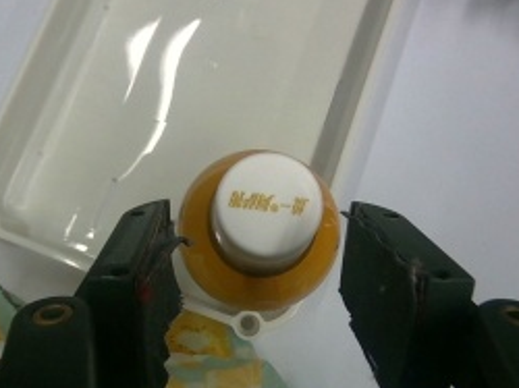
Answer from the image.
- How wide do my fingers need to spread to hold the white cap seen at 268,196?
- around 2.4 cm
- Find the depth of the white cap seen at 268,196.
- around 9.9 cm
